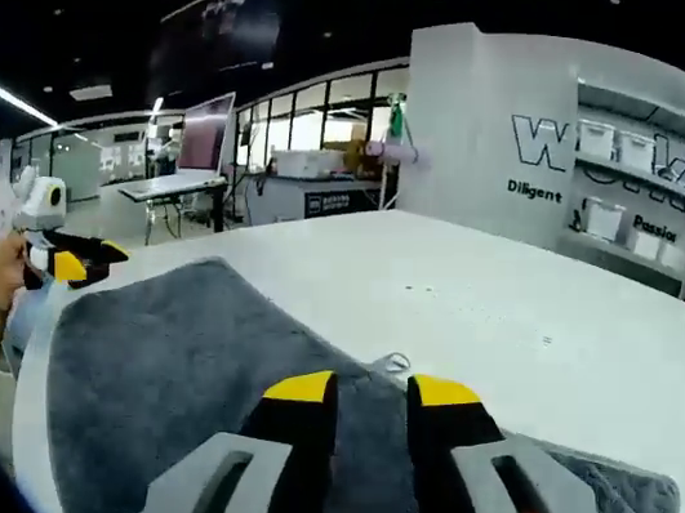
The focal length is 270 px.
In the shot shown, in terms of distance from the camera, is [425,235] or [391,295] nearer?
[391,295]

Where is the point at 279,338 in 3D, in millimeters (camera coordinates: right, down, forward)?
(-67, 86, 274)

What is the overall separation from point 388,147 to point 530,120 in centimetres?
137.3

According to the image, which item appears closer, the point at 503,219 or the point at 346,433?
the point at 346,433

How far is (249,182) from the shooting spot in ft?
9.099

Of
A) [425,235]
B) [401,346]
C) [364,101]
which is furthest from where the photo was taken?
[364,101]

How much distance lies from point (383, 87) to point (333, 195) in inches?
88.90

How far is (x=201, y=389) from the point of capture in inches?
7.49

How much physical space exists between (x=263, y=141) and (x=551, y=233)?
18.964 ft

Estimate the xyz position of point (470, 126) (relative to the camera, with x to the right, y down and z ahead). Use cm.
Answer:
(119.8, -124.5, 219.3)

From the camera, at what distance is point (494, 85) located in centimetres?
191.8

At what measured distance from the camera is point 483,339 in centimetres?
29.0

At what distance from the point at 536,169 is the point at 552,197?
0.298m

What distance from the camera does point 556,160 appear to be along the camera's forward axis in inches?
68.08

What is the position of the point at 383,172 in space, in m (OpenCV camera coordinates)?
(0.377, -0.788, 2.443)

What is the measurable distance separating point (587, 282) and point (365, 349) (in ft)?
1.925

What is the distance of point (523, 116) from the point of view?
6.042 feet

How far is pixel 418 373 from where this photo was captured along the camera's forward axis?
0.791 feet

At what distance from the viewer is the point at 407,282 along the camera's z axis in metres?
0.442

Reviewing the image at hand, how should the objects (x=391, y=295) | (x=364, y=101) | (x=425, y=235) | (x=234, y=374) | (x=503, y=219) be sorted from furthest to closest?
(x=364, y=101) > (x=503, y=219) > (x=425, y=235) > (x=391, y=295) > (x=234, y=374)

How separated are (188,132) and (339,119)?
152.62 inches

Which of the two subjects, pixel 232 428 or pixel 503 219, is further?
pixel 503 219

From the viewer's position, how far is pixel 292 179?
90.34 inches
